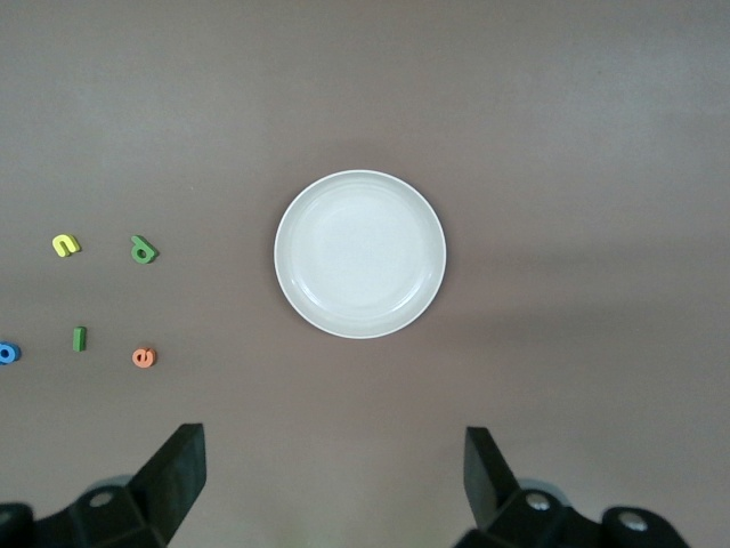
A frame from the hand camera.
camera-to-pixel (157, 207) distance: 20.4 in
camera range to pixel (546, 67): 19.1 in
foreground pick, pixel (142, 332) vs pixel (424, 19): pixel (424, 19)
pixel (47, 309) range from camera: 21.5 in
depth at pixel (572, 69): 19.1 in
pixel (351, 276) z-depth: 21.1 in
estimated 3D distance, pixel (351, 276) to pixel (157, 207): 9.6 in
